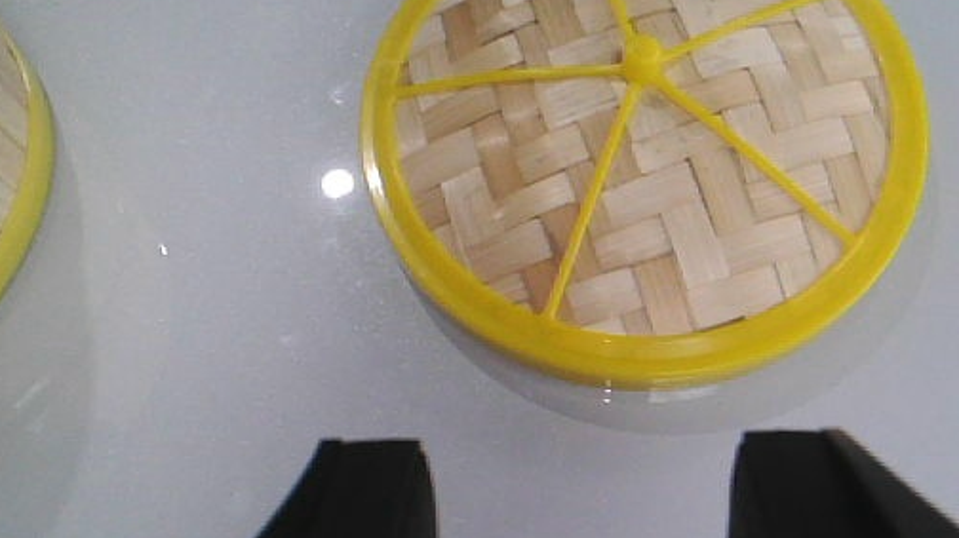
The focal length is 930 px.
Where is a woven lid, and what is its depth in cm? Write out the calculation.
Position in the image: (644, 111)
Edges: (405, 256), (886, 15)
Apparent size = sqrt((886 - 405)**2 + (256 - 15)**2) = 538 px
Actual size ~ 21.6 cm
Distance = focal length * actual size / apparent size = 930 * 21.6 / 538 = 37.3 cm
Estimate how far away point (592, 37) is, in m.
0.360
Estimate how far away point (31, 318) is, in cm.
35.5
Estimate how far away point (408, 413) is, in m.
0.336
